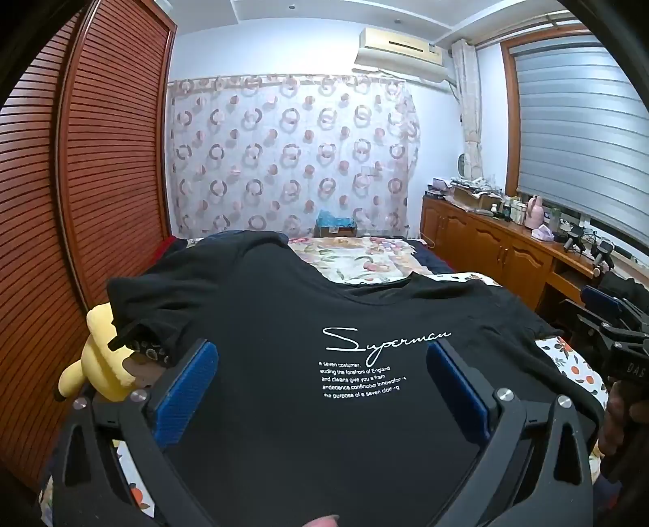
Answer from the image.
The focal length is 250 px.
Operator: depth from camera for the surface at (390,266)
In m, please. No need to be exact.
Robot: 1.3 meters
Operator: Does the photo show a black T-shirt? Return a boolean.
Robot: true
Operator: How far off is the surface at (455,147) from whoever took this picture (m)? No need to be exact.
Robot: 2.0 meters
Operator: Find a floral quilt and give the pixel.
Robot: (356,259)
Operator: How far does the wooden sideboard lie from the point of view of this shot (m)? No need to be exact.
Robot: 1.4 meters
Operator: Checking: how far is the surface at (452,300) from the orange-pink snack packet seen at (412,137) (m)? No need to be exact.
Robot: can't see any orange-pink snack packet
